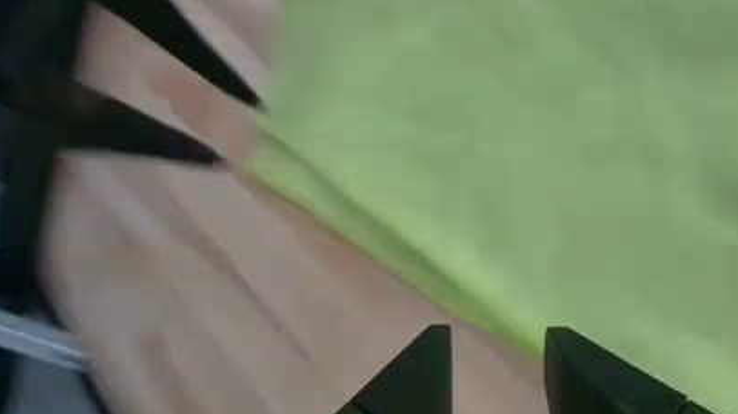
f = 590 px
Along the direction of approach, how far does the cloth near x=660, y=162 lie ahead of the tips? (Unit: mm) Roughly is fine. Reply in plain English.

The gripper's remaining advance to be level with the cloth near x=660, y=162 is 90 mm.

I need to line up with the cloth near x=660, y=162. How far sideways? (Unit: mm) Roughly is fine. Reply in plain English.

To line the gripper up with the cloth near x=660, y=162, it needs to move 53 mm right.

